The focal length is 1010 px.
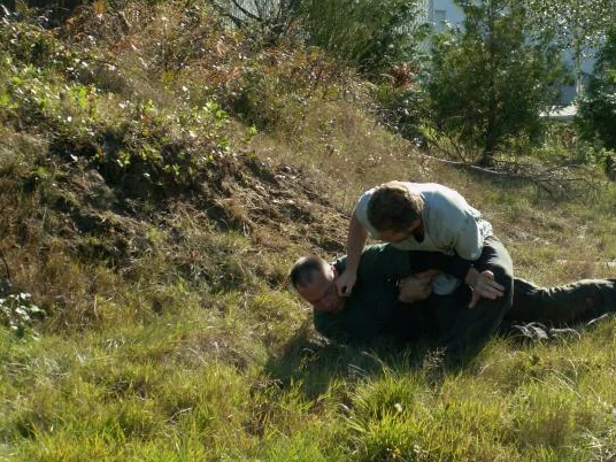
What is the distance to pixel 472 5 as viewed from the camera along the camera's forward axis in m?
15.0

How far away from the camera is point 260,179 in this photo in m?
8.56

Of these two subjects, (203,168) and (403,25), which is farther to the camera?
(403,25)

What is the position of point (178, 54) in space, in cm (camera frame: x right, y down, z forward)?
(-137, -187, 1073)

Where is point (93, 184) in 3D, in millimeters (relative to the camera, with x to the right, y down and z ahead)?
(-1475, -321, 7027)

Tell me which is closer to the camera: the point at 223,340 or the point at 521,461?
the point at 521,461

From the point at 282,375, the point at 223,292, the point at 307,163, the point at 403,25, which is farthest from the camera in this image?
the point at 403,25

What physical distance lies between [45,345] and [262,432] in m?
1.47

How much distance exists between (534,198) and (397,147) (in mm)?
1839

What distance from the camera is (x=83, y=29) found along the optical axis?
1042 cm

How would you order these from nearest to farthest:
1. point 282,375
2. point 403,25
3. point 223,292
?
point 282,375 < point 223,292 < point 403,25

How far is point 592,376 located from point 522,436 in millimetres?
1022

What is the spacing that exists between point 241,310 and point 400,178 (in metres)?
5.05

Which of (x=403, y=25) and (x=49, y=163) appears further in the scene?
(x=403, y=25)

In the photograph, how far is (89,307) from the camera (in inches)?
240

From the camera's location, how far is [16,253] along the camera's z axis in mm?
6203

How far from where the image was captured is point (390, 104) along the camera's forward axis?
14849 mm

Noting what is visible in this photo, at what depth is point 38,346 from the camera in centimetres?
535

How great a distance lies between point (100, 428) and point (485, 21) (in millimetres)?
11743

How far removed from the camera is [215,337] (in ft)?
19.1

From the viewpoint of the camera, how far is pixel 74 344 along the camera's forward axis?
555 centimetres

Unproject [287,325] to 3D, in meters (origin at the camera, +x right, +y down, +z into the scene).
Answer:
(-0.13, 0.59, 6.36)

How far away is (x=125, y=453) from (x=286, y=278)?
3029 millimetres
